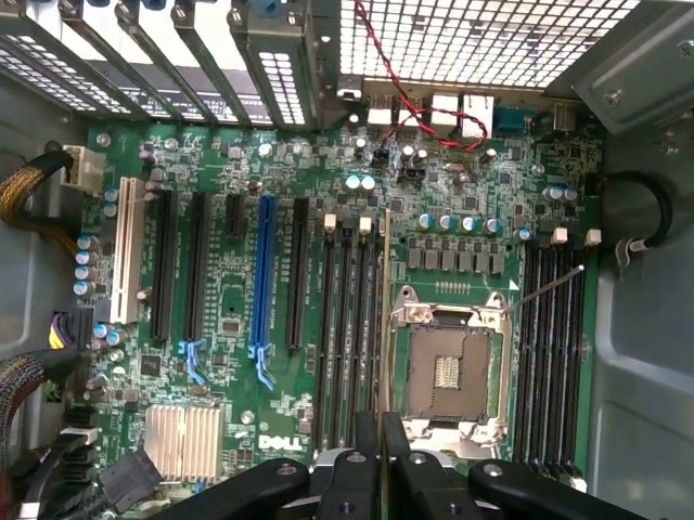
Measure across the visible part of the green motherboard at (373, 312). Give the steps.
Actual span ≈ 30.9 cm
Endpoints: (94, 310), (593, 314)
Span in the image = √((593 − 94)² + (314 − 310)²) = 499 px
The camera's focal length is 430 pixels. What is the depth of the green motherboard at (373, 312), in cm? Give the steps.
Distance = focal length × actual span ÷ span in the image = 430 × 30.9 ÷ 499 = 26.6 cm
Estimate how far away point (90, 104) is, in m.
0.241
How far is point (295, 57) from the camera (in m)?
0.172
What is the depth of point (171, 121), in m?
0.264
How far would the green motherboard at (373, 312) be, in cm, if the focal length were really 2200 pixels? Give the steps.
Distance = focal length × actual span ÷ span in the image = 2200 × 30.9 ÷ 499 = 136.2 cm
